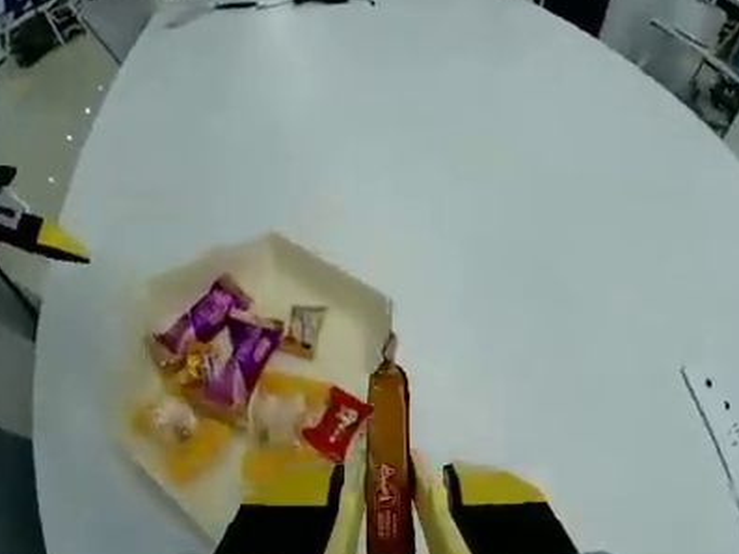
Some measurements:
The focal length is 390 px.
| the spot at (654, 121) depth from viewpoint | 55.1 cm |
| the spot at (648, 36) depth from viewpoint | 167.6 cm |
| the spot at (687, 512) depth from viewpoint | 19.8 cm |
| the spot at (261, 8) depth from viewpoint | 80.0 cm |
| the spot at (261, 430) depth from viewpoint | 23.0 cm |
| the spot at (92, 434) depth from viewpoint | 23.8 cm |
